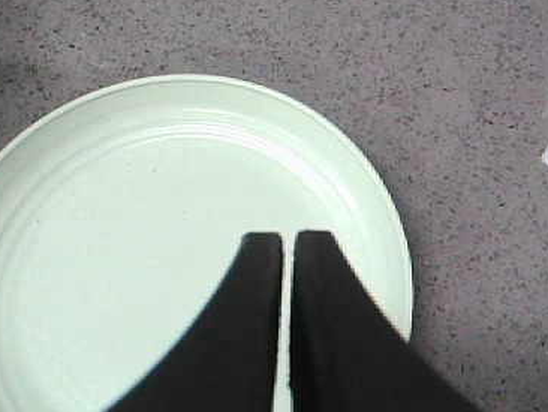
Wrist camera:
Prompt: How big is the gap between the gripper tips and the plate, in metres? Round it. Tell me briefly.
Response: Distance from the fingertips to the plate: 0.24 meters.

